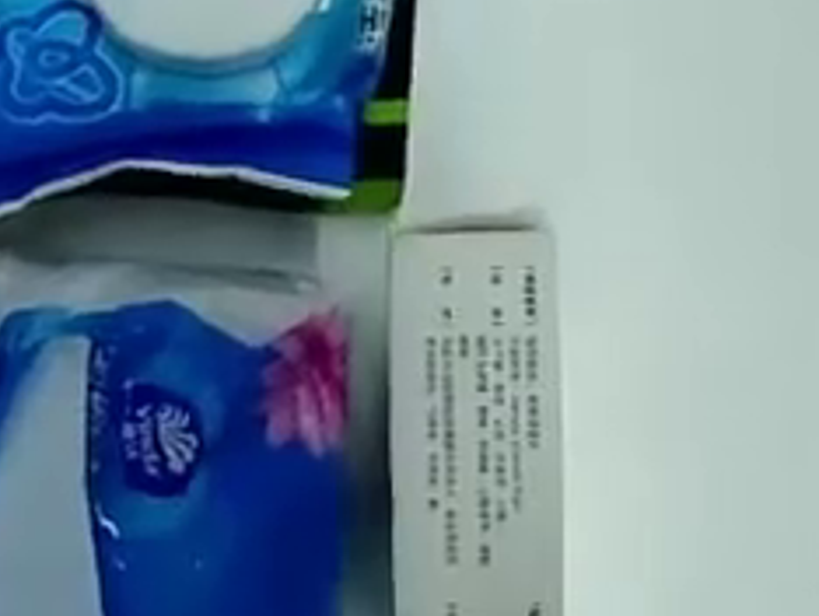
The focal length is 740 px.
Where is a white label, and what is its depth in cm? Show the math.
Pixel: (470, 292)
Edge pixels: (393, 556), (561, 552)
Apparent size = √((561 - 393)² + (556 - 552)²) = 168 px
Physical size ≈ 2.7 cm
Depth = focal length × physical size / apparent size = 740 × 2.7 / 168 = 11.9 cm
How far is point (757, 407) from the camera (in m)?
0.189
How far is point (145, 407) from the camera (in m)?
0.118
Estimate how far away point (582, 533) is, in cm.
18.1
